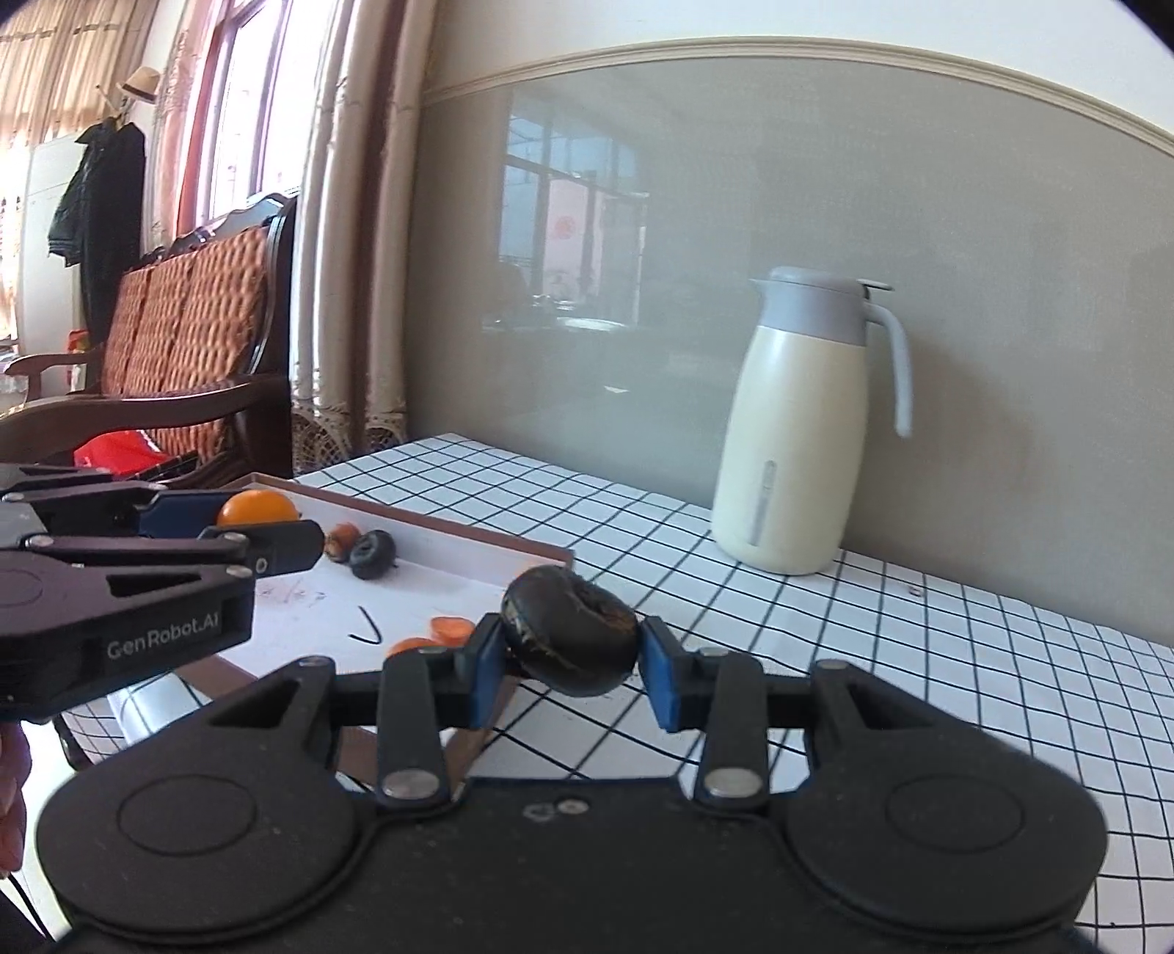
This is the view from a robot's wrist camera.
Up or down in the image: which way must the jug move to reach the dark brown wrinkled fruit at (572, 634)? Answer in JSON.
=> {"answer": "down"}
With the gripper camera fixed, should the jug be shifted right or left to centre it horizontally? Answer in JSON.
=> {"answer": "left"}
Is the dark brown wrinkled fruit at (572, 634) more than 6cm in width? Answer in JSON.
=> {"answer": false}
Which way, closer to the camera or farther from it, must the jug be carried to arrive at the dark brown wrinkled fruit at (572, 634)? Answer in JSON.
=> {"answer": "closer"}
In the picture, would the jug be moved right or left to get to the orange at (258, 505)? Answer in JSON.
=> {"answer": "left"}
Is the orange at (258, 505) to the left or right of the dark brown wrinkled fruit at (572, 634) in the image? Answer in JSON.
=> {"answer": "left"}
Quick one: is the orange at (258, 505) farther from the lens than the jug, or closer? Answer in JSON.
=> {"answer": "closer"}
